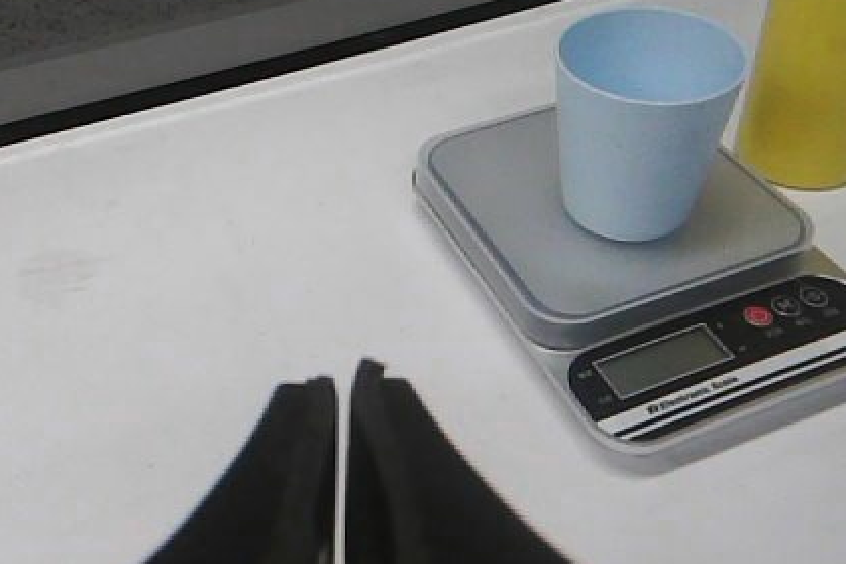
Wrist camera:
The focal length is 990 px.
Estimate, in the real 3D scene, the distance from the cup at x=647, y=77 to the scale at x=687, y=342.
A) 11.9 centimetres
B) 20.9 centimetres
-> A
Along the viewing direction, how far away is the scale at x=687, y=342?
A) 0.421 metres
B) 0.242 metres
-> A
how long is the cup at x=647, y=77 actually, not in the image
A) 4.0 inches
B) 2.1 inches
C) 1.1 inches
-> A
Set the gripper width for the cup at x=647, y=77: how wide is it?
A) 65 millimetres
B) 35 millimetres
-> A
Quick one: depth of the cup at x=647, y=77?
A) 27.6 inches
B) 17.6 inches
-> B
